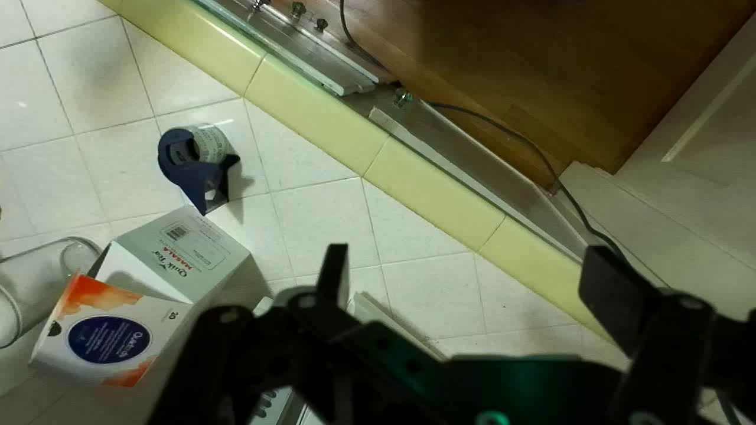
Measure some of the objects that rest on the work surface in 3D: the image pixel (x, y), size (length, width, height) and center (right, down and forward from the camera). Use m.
blue tape dispenser: [198, 159]; [0.088, 0.057, 0.058]; [-0.186, -0.054, 0.475] m

